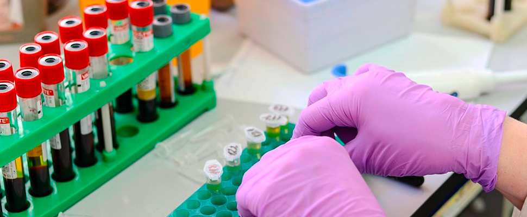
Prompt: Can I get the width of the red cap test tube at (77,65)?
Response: My estimate is 1.9 centimetres.

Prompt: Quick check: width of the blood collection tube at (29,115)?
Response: Around 1.4 centimetres, I'd say.

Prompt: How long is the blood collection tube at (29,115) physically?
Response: I'd put the blood collection tube at (29,115) at 10.0 centimetres.

